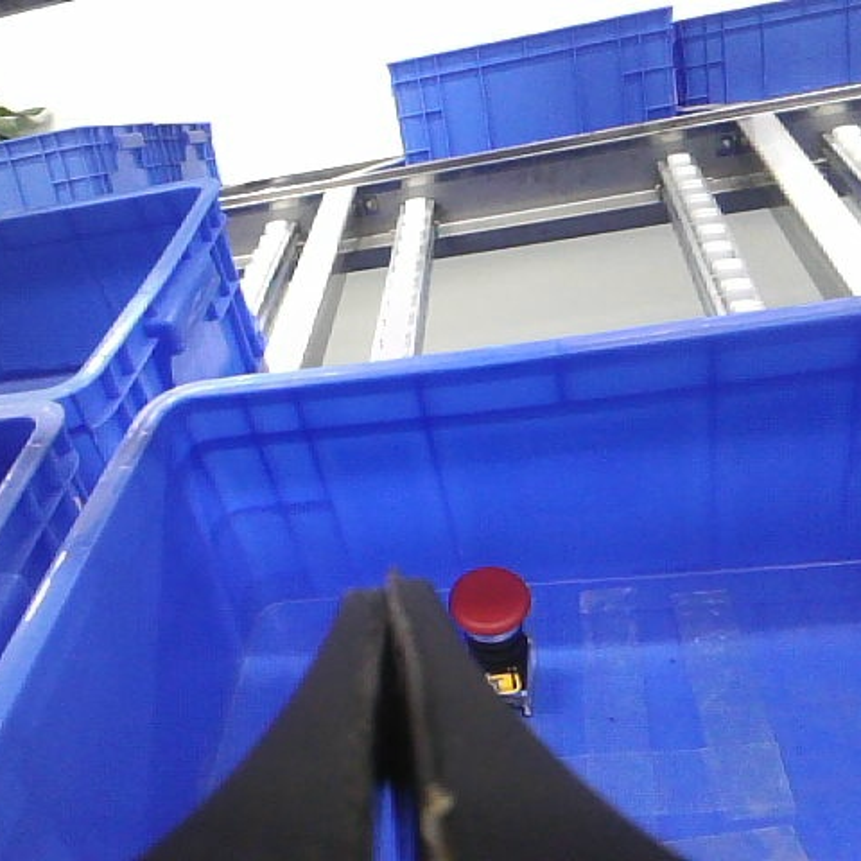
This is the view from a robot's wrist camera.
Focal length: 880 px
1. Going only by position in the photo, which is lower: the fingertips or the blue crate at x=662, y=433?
The fingertips.
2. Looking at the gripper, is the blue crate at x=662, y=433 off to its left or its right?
Right.
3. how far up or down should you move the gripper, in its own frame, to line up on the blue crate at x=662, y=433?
Down by 0.095 m.
